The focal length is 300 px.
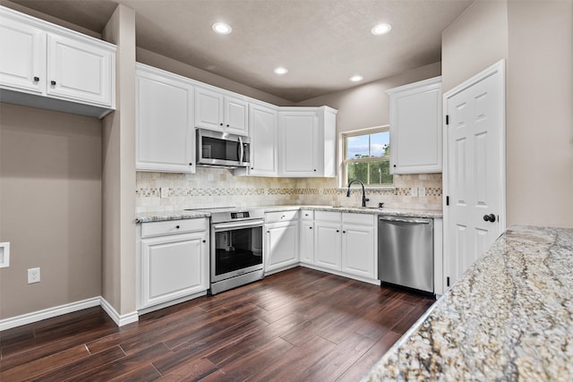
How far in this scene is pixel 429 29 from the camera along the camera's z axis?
2926mm

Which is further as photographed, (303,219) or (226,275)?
(303,219)

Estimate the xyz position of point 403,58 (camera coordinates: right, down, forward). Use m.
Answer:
(1.40, -1.58, 3.55)

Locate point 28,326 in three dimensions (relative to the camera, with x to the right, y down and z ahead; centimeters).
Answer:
(-217, 114, 249)

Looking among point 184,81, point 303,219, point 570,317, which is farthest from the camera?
point 303,219

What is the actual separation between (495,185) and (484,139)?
15.7 inches

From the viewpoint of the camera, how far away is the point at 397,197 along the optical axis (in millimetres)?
3941

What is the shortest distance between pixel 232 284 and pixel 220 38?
8.73 feet

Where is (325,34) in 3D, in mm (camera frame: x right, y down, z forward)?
(399, -1603, 3035)

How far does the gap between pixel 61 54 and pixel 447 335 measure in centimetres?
303

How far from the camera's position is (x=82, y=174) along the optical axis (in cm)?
285

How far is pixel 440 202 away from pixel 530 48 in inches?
72.2

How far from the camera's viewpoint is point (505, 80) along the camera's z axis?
7.11 ft

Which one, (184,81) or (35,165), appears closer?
(35,165)

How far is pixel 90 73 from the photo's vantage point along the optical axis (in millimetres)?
2457

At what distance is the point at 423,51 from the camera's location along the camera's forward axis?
3.38 m

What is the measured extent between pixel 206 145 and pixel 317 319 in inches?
86.6

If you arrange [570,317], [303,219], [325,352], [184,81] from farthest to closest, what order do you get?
1. [303,219]
2. [184,81]
3. [325,352]
4. [570,317]

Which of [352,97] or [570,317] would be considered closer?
[570,317]

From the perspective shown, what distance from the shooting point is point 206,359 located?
2025 mm

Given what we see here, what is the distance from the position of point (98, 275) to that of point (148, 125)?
1.57 metres

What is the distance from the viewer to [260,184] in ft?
15.2

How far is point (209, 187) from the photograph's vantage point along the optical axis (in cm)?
388
